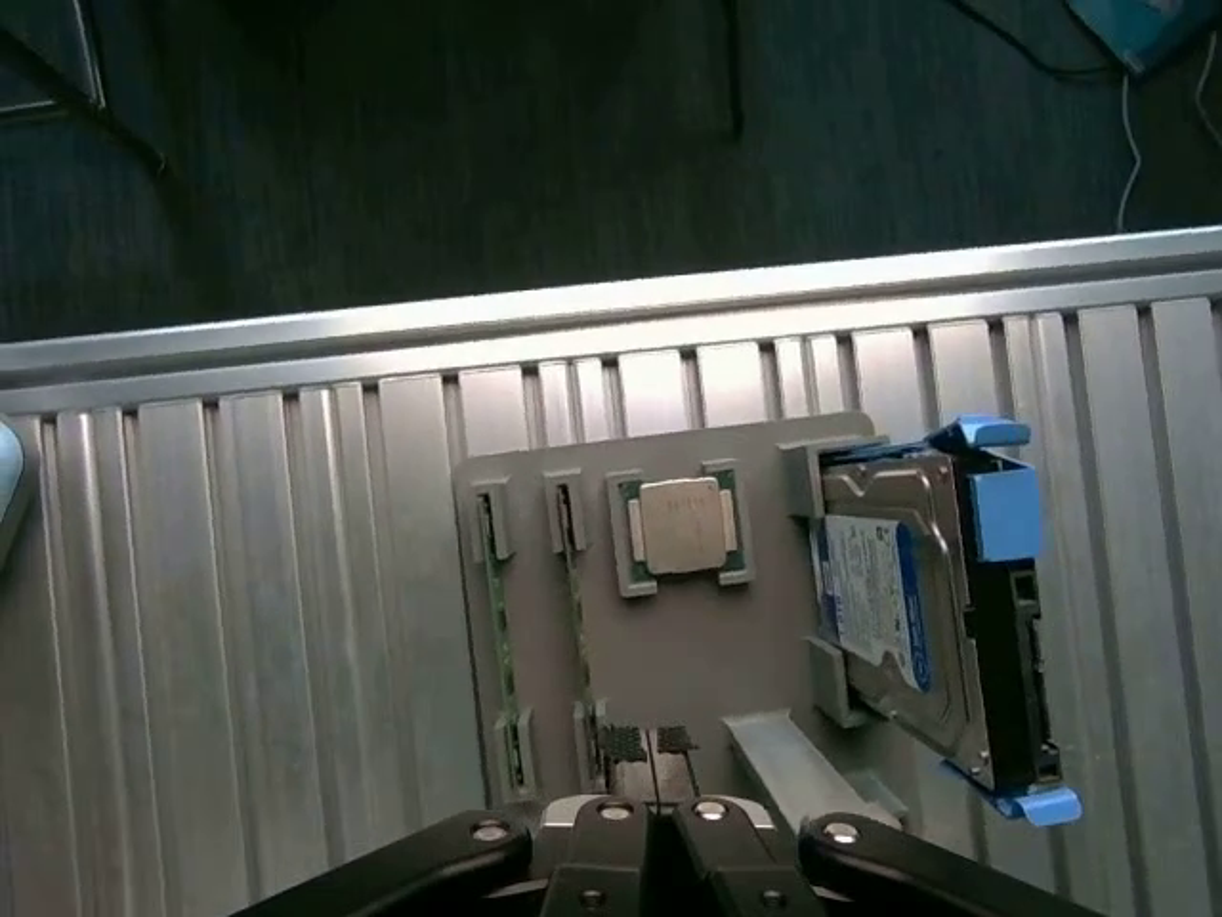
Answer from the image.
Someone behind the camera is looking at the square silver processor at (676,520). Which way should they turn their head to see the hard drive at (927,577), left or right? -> Right.
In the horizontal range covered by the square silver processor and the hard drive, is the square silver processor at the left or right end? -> Left.
